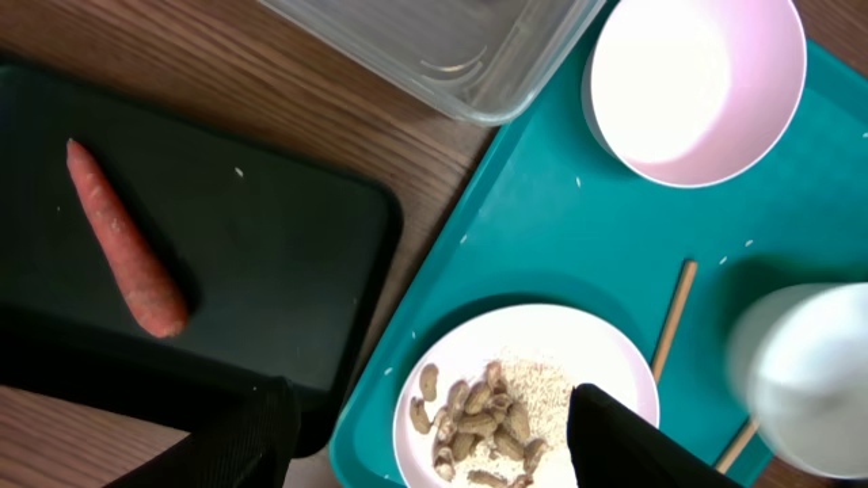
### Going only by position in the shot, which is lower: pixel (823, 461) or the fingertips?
Pixel (823, 461)

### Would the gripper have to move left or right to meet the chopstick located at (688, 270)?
Right

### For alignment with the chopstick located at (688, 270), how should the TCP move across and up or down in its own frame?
Right 17.6 centimetres / down 7.7 centimetres

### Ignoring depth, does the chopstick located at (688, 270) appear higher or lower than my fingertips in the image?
Higher

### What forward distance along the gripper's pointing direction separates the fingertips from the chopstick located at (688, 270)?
19.4 centimetres

